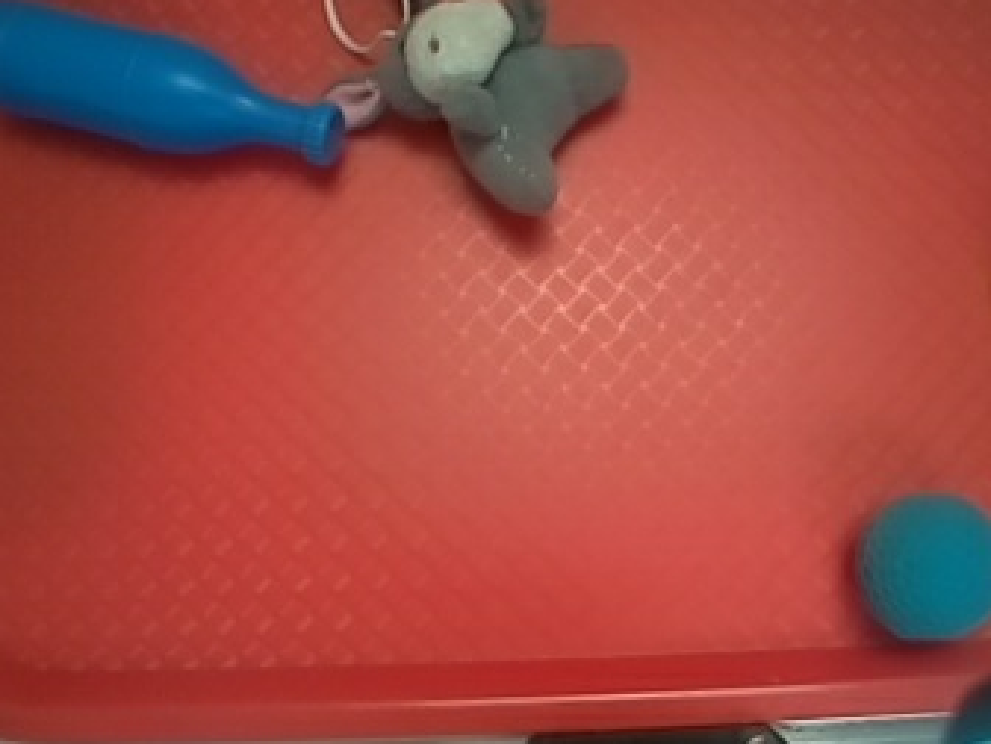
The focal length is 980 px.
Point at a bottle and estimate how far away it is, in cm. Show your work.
Position in the image: (69, 69)
Edges: (140, 147), (168, 38)
Size in the image = sqrt((168 - 140)^2 + (147 - 38)^2) = 113 px
Real size: about 3.1 cm
Distance from the camera = focal length * real size / size in the image = 980 * 3.1 / 113 = 26.9 cm
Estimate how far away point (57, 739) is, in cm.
25.8
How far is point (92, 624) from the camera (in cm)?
27.2
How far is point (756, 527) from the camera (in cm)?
27.9
